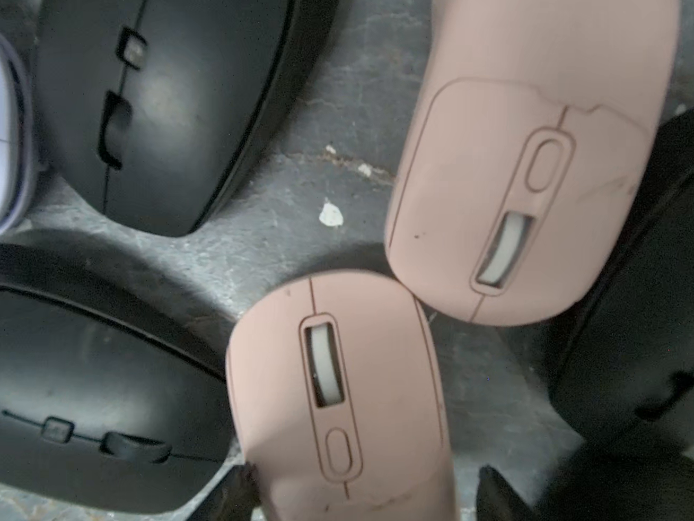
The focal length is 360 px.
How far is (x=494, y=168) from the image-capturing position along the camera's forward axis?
3.08 inches

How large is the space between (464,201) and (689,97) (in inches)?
3.39

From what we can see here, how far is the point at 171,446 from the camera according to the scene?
0.11 metres

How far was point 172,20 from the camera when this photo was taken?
8.3cm

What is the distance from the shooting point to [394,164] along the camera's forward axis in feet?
0.37

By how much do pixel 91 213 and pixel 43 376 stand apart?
47 mm

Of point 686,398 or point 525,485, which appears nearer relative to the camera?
point 686,398

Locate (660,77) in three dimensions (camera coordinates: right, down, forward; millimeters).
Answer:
(67, -36, 74)

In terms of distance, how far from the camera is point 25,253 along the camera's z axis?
0.11m

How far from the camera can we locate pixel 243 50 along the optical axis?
0.279ft

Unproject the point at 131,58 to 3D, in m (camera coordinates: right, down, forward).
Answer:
(-0.049, -0.043, 0.087)

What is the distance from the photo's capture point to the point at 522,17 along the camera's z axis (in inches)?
2.87

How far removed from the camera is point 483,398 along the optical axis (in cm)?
11.9

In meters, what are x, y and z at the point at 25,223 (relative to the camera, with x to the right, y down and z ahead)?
(-0.101, -0.011, 0.120)

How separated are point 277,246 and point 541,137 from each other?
0.08m

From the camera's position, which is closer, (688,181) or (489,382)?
(688,181)

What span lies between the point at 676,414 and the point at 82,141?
0.575 feet

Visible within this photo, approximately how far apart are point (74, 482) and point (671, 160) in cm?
18.3

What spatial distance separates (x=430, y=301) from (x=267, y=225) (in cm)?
5.6

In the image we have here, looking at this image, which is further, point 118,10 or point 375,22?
point 375,22

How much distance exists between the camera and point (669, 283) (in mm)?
85
